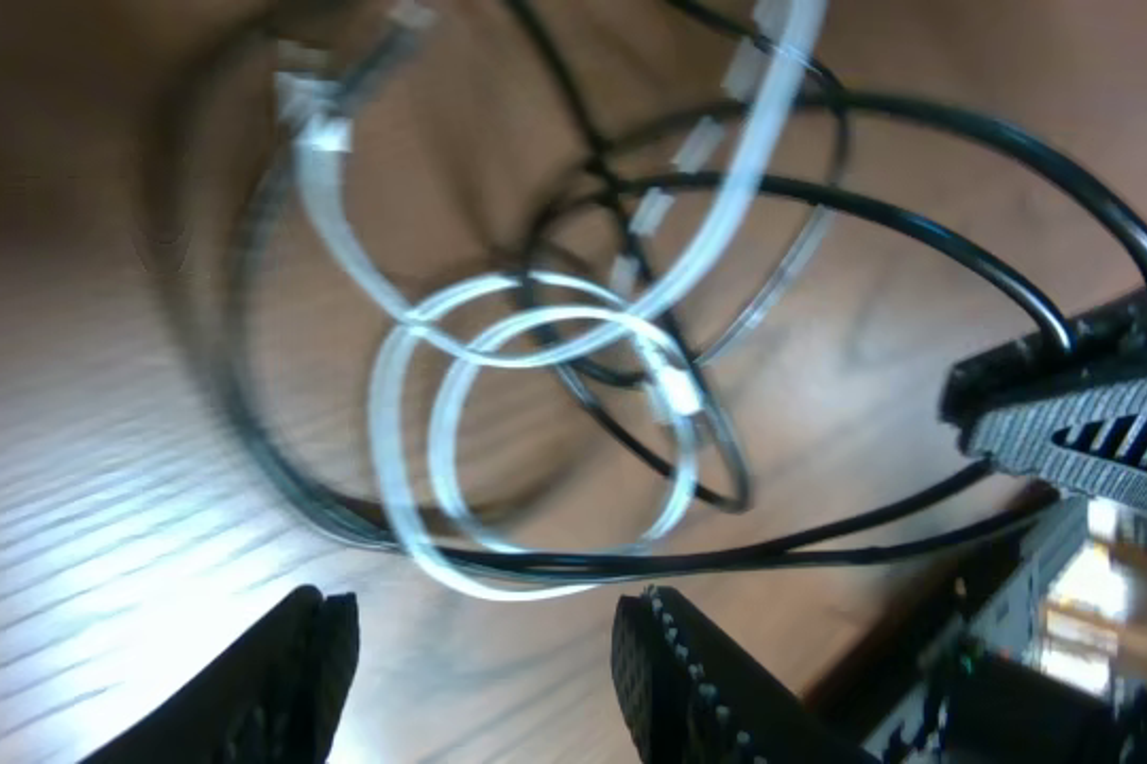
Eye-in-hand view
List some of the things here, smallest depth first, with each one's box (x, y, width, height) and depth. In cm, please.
- white cable: [295, 0, 529, 369]; 17.6 cm
- white cable: [367, 272, 330, 329]; 19.6 cm

